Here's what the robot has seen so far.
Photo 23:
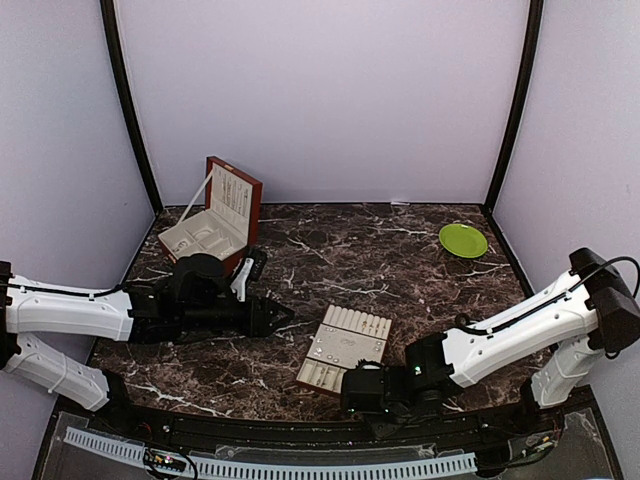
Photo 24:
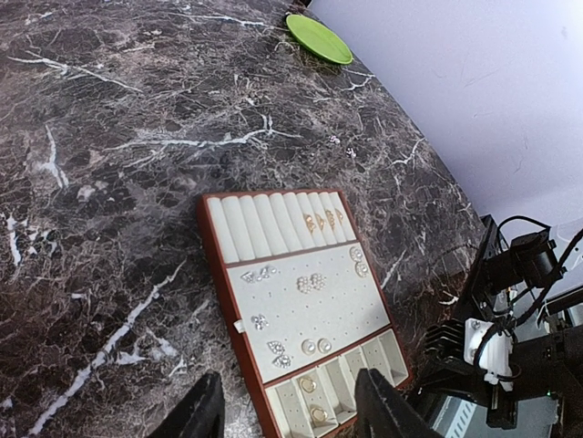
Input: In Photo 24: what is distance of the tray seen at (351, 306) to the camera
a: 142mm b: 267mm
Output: b
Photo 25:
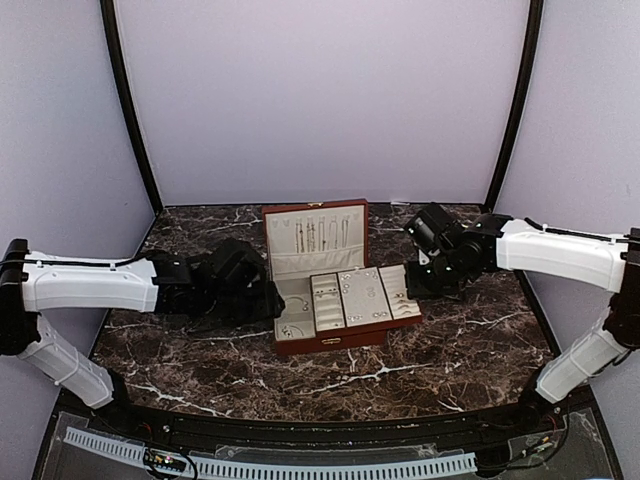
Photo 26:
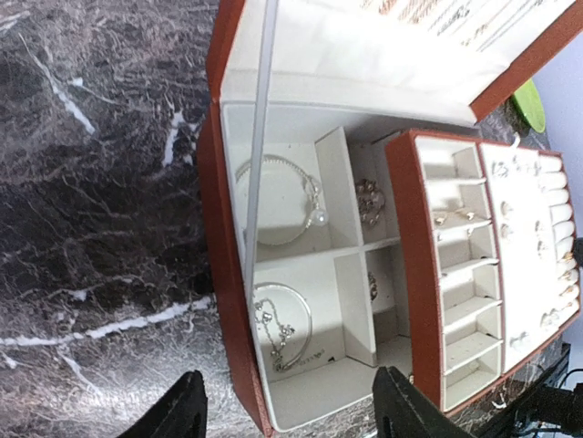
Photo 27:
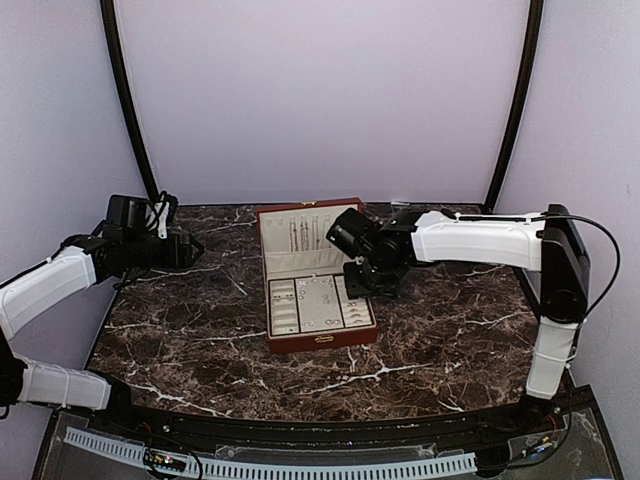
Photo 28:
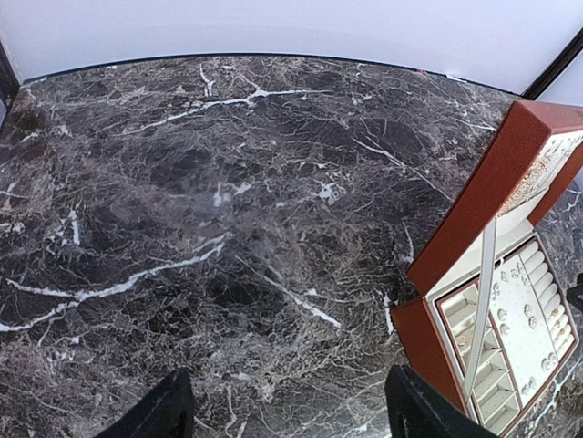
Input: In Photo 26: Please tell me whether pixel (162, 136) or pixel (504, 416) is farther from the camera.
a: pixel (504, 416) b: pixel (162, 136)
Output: a
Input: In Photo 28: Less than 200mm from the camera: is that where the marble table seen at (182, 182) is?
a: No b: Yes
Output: a
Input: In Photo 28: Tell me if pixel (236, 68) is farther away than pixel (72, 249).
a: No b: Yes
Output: b
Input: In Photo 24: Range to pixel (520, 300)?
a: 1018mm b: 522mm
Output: b
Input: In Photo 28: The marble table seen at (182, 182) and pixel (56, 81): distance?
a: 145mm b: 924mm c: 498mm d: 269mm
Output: d
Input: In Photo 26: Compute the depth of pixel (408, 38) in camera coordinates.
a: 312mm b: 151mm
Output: b
